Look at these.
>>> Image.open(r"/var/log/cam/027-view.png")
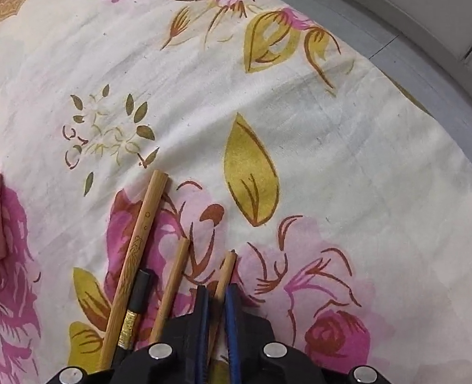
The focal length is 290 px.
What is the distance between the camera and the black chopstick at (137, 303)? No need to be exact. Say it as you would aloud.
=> twelve centimetres
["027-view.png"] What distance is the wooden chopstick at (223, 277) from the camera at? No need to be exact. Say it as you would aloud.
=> twelve centimetres
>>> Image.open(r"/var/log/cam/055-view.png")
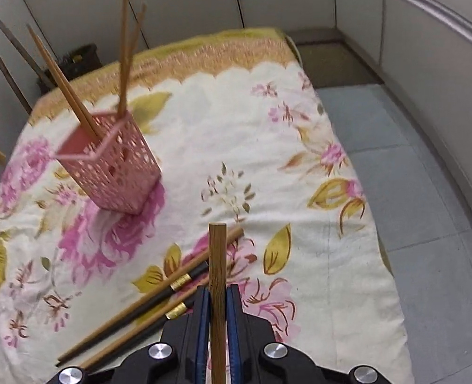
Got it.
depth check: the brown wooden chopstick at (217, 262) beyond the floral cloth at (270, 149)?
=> no
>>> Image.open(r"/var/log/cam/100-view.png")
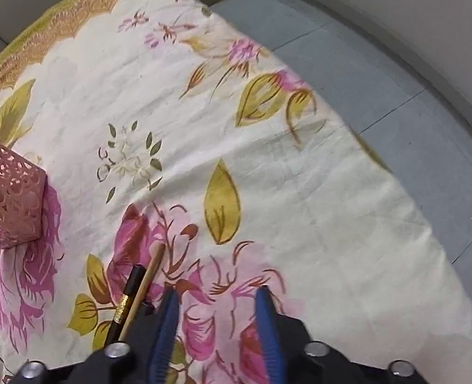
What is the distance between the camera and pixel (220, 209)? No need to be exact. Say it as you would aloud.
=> eighteen centimetres
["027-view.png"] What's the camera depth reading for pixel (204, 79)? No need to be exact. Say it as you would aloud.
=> fifteen centimetres
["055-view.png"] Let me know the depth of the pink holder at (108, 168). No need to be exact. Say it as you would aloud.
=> twenty-seven centimetres
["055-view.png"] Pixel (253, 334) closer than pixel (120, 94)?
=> yes
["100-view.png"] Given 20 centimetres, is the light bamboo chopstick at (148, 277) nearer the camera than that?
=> yes
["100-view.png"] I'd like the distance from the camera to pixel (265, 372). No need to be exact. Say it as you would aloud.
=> fourteen centimetres
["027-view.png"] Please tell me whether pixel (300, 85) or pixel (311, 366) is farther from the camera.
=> pixel (300, 85)
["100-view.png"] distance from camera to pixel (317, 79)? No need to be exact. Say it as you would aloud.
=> fifty-eight centimetres
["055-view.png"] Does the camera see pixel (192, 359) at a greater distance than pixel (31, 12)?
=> no
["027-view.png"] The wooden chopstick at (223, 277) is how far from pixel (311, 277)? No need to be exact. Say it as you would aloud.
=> four centimetres
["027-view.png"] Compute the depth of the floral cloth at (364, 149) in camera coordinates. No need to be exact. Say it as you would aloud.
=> thirteen centimetres
